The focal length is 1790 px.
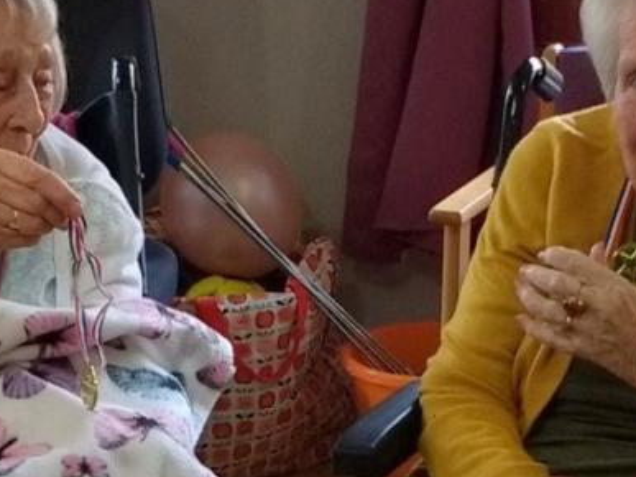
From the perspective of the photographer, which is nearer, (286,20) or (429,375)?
(429,375)

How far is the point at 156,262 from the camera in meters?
2.76

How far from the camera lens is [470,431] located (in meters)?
1.88

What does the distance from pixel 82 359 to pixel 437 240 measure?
1513mm

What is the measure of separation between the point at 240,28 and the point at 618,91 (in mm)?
1651

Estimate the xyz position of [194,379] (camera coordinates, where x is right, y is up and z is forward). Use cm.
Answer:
(-14, -16, 198)

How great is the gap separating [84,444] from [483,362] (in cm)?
45

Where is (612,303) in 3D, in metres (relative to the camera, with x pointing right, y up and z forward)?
(0.28, -0.06, 1.73)

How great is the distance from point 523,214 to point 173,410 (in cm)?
43

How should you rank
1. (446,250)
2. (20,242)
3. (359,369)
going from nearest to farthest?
(20,242) → (446,250) → (359,369)

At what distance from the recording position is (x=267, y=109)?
137 inches

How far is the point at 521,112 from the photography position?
226 centimetres

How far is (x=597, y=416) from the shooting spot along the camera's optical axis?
6.20 ft

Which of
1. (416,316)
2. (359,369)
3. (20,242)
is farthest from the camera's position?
(416,316)

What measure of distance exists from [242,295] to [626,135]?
4.38 ft

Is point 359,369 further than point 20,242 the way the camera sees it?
Yes

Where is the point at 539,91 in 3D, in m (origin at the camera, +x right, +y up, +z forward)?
(0.29, 0.19, 2.35)

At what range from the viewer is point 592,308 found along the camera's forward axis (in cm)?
174

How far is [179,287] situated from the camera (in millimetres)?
3183

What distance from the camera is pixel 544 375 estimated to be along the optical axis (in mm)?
1896

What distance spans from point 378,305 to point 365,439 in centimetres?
174

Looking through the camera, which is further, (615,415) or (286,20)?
(286,20)

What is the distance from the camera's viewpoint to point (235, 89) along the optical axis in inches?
136
